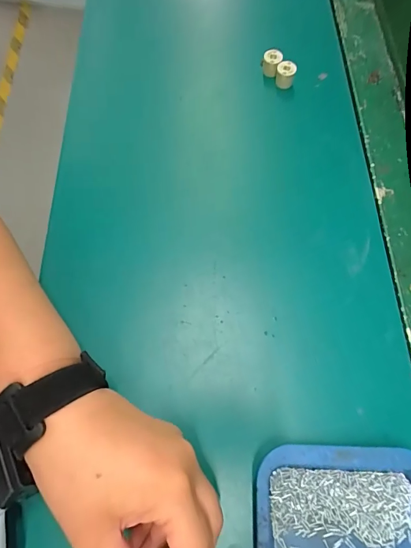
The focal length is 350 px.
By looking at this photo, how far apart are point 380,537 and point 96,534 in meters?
0.18

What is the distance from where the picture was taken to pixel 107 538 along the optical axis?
18.2 centimetres

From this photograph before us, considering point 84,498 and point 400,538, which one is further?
point 400,538

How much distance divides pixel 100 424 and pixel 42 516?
0.311ft

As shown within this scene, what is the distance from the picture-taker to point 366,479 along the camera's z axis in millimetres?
239

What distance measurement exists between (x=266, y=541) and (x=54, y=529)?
0.14m

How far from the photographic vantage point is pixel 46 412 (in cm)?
19.3

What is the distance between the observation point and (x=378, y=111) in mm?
360

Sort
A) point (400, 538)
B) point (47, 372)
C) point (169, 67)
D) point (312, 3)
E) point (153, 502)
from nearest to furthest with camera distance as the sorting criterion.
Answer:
point (153, 502)
point (47, 372)
point (400, 538)
point (169, 67)
point (312, 3)

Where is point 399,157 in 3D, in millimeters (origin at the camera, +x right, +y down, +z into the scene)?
(186, -112, 338)

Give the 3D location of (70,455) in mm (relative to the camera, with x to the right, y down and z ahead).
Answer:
(-71, 95, 184)

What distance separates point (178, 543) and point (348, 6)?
0.55 metres

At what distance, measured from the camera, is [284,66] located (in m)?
0.37

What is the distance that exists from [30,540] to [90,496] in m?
0.10

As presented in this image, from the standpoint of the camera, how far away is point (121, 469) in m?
0.18

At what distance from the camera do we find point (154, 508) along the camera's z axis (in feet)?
0.59

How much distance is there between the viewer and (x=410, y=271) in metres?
0.30

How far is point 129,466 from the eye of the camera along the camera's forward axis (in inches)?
7.28

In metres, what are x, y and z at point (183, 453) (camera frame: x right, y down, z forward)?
(-0.012, 0.103, 0.202)

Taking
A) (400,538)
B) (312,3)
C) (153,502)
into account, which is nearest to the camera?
(153,502)

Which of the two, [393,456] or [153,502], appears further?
[393,456]

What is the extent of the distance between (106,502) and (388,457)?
0.18m

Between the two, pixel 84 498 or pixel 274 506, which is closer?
pixel 84 498
